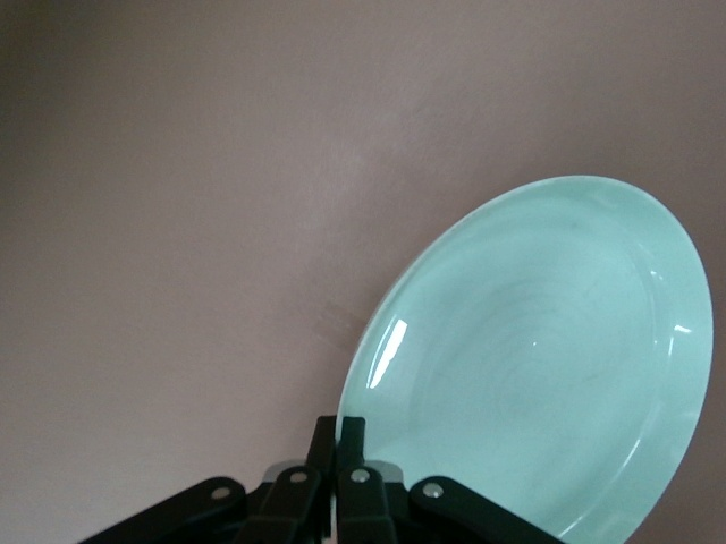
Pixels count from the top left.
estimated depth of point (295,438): 0.283 meters
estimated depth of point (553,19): 0.231 meters
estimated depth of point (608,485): 0.187 meters
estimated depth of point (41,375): 0.292 meters
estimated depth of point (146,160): 0.262 meters
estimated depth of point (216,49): 0.249 meters
